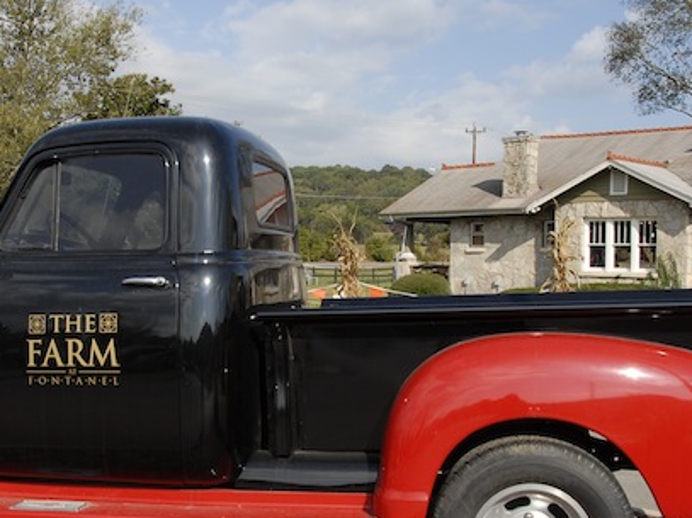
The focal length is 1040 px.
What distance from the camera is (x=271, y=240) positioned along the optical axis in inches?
208

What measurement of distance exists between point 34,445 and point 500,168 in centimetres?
3119

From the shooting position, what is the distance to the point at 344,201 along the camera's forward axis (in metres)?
70.3

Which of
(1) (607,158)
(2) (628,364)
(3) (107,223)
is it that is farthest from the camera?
(1) (607,158)

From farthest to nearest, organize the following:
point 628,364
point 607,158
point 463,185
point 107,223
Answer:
point 463,185 > point 607,158 > point 107,223 > point 628,364

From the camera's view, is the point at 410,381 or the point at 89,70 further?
the point at 89,70

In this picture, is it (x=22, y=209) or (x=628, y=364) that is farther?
(x=22, y=209)

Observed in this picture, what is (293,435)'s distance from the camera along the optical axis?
15.0 feet

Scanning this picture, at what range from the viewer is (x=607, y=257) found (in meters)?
29.7

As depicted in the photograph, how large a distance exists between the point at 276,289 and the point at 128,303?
0.89 metres

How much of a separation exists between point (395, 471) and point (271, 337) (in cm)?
80

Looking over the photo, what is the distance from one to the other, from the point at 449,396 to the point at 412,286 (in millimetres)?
24168

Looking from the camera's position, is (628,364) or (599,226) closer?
(628,364)

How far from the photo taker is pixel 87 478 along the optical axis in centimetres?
461

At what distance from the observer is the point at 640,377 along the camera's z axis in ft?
13.1

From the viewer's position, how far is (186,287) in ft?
14.7

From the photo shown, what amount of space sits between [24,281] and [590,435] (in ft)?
8.50

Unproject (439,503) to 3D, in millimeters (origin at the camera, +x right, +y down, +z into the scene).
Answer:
(365, 964, 4112)

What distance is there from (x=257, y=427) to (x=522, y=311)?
1281 millimetres

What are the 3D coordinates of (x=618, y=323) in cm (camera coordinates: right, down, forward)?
(107, 26, 422)

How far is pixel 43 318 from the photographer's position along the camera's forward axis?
457 cm

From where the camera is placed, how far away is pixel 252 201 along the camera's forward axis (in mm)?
5086

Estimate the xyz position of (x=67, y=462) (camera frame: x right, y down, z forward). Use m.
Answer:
(-1.26, 0.92, 4.58)
